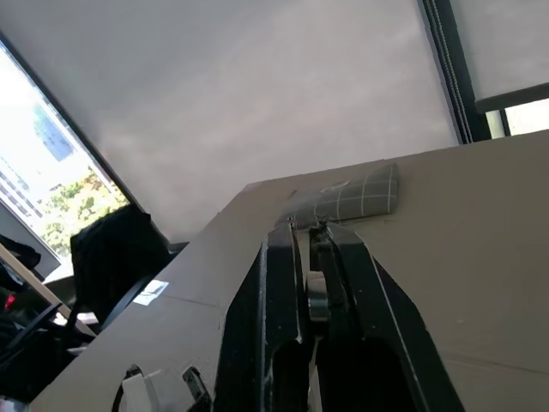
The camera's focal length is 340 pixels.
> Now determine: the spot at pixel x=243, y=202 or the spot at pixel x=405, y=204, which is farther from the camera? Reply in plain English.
Of the spot at pixel x=243, y=202 and the spot at pixel x=405, y=204, the more remote from the camera is the spot at pixel x=243, y=202.
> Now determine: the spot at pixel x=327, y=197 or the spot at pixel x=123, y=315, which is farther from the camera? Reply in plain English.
Of the spot at pixel x=327, y=197 and the spot at pixel x=123, y=315, the more remote from the camera is the spot at pixel x=123, y=315.
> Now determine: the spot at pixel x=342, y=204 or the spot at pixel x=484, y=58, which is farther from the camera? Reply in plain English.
Of the spot at pixel x=342, y=204 and the spot at pixel x=484, y=58, the more remote from the camera is the spot at pixel x=484, y=58.
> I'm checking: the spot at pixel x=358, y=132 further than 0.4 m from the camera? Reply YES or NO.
YES
